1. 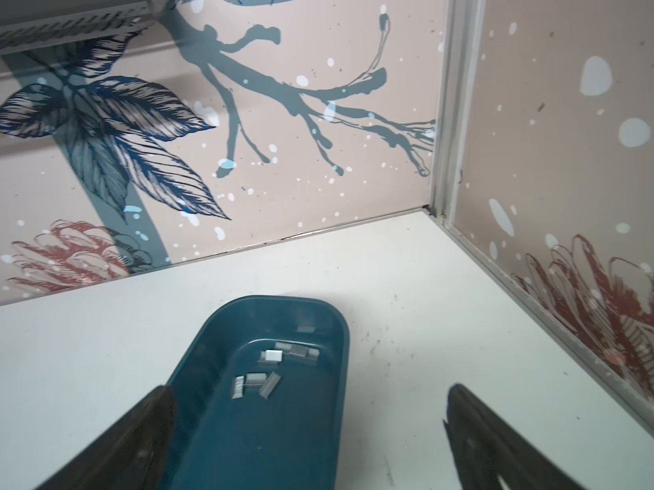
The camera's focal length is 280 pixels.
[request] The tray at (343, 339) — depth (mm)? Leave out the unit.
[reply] 275
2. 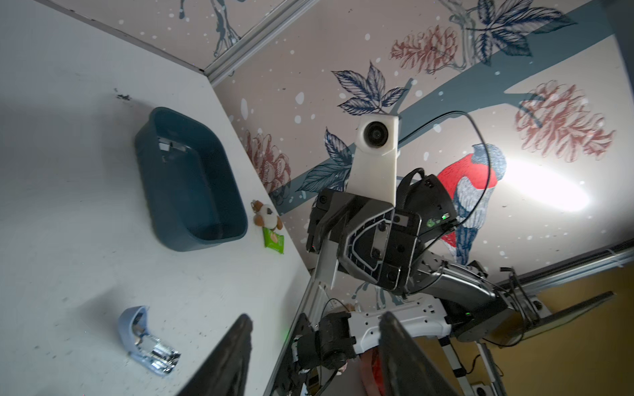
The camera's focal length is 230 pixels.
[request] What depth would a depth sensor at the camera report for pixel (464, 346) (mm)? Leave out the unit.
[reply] 732
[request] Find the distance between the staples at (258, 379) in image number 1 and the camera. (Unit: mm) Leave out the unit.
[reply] 312
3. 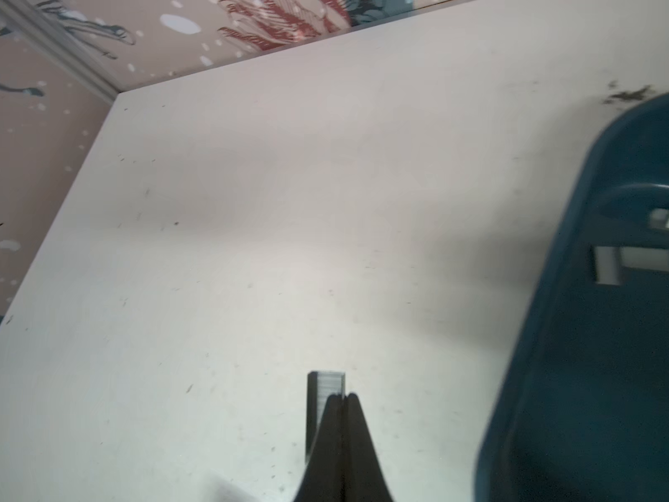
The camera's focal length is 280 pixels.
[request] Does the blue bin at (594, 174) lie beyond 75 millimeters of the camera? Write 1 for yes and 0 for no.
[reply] 1
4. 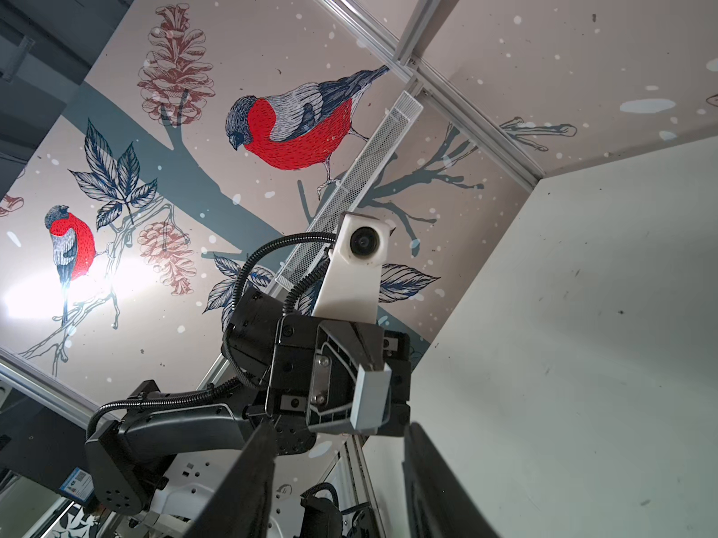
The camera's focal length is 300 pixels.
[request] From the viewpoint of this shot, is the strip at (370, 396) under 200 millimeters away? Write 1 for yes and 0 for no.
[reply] 1
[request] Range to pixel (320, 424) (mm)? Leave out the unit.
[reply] 177
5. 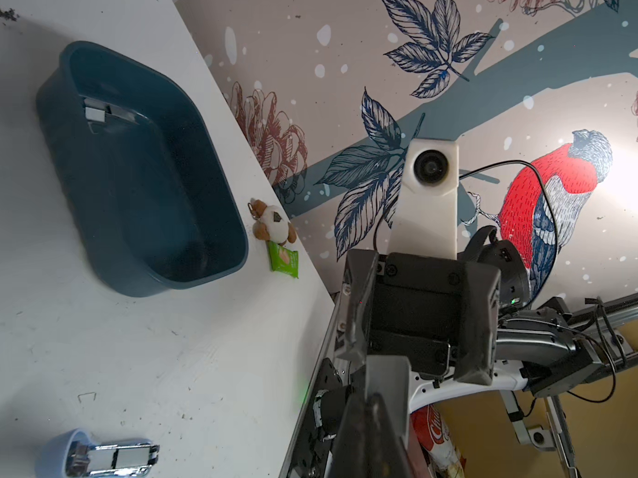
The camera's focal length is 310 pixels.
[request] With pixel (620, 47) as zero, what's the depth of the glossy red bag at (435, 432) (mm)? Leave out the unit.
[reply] 351
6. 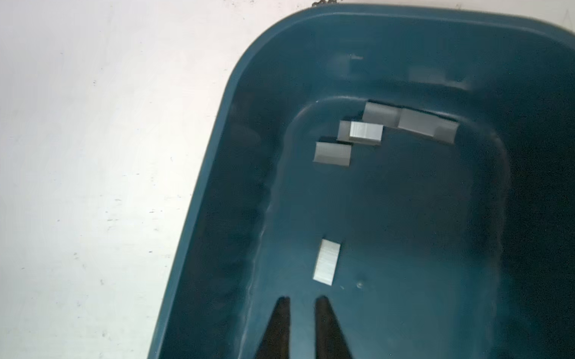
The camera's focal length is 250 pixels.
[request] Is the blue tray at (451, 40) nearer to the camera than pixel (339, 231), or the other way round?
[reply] blue tray at (451, 40)
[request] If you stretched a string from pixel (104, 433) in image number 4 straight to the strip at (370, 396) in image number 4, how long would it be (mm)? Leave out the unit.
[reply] 348
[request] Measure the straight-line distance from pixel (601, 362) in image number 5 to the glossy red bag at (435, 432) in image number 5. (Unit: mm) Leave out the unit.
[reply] 590
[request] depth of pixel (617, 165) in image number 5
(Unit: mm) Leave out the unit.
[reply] 530
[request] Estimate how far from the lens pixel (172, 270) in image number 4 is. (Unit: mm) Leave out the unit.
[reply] 660
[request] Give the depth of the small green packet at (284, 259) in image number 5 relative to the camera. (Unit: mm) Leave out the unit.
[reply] 600
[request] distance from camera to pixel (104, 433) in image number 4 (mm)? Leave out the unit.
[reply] 307
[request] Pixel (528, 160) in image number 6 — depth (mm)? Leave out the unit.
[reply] 123
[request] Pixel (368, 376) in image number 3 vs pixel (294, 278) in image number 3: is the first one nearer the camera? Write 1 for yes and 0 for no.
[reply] 1
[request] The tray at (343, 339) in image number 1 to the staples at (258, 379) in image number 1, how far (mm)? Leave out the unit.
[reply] 117
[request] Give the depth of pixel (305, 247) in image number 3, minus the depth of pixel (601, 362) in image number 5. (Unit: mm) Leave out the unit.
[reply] -58
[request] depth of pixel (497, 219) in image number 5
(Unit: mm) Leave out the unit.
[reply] 632
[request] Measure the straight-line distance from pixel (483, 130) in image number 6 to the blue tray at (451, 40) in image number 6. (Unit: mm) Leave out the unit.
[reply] 61
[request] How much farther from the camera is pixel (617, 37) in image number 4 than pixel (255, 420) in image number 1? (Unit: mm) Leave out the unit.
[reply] 163
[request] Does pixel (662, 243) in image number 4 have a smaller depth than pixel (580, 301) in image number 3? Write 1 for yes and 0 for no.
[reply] 0
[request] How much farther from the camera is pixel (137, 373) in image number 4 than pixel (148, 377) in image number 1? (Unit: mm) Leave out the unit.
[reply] 330
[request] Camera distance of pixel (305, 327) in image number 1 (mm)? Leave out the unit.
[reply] 330
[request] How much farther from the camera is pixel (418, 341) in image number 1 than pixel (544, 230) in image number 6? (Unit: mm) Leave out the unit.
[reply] 226
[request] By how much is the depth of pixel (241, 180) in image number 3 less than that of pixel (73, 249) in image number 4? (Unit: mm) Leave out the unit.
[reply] 273
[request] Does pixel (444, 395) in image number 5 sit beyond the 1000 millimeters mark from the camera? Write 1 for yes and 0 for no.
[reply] 0
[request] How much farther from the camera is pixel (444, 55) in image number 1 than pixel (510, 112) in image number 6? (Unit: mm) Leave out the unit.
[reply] 335
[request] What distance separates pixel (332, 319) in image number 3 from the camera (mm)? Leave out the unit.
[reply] 241
